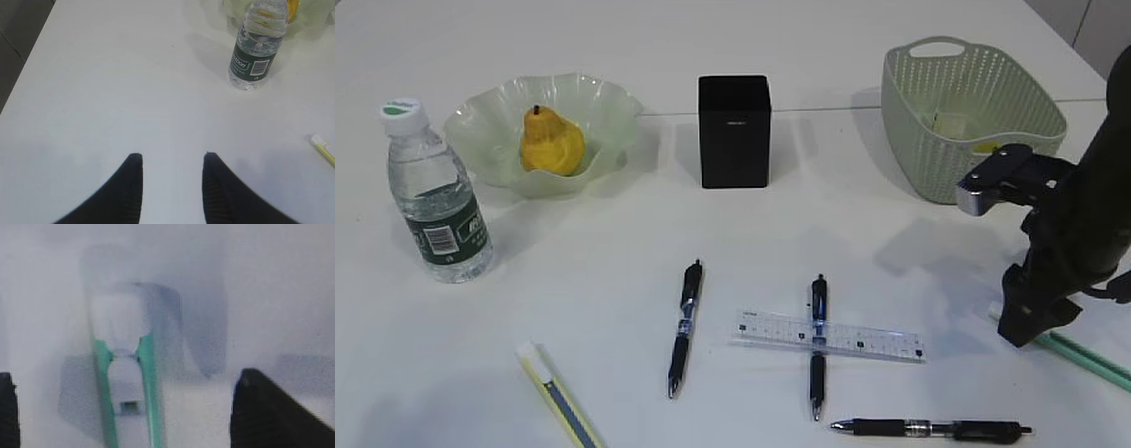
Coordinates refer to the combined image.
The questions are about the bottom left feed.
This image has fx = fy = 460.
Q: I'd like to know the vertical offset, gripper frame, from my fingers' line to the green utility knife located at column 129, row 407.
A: down by 0.008 m
